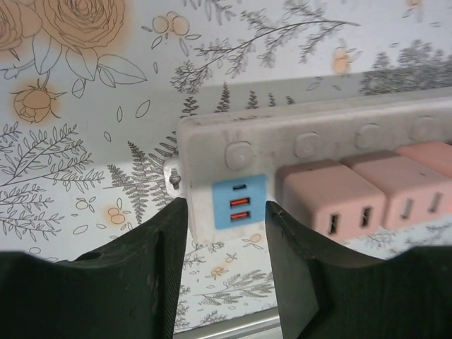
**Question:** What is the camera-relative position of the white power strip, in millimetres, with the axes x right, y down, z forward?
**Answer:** 4, -10, 152

